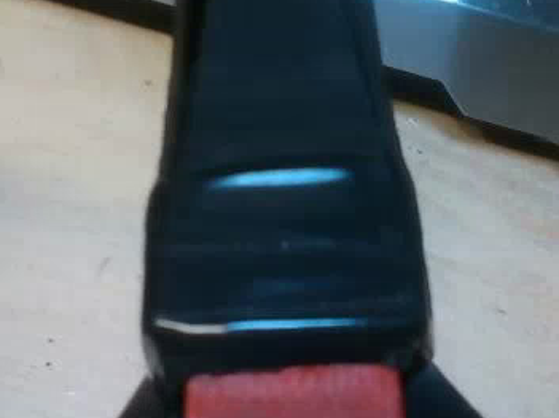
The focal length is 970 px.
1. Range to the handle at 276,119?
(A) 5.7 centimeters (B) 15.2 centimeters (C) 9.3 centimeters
C
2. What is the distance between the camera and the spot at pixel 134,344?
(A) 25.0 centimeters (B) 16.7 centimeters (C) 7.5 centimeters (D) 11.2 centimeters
A
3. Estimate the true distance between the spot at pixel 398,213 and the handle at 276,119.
1.5 centimeters.
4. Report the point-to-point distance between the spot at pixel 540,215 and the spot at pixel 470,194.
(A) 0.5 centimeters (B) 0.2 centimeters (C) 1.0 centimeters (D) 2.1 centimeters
D
